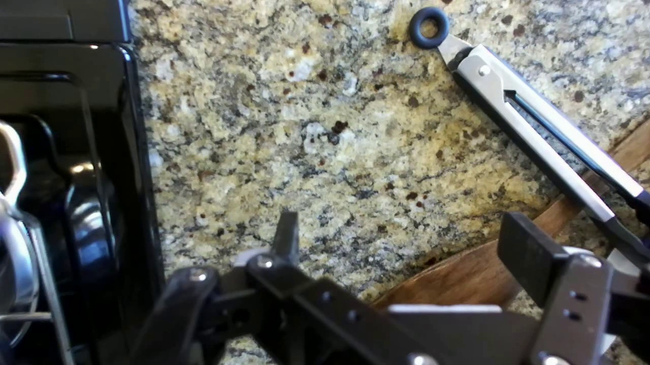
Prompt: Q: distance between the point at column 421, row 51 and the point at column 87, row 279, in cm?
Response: A straight line from the point at column 421, row 51 to the point at column 87, row 279 would be 28.0 cm long.

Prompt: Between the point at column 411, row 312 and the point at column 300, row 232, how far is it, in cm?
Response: The point at column 411, row 312 lies at a distance from the point at column 300, row 232 of about 17.6 cm.

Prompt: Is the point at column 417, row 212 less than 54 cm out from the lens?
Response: yes

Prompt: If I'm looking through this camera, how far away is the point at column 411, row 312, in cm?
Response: The point at column 411, row 312 lies at roughly 9.6 cm from the camera.

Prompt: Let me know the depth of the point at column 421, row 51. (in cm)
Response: Measured from the camera, the point at column 421, row 51 is 23.4 cm away.

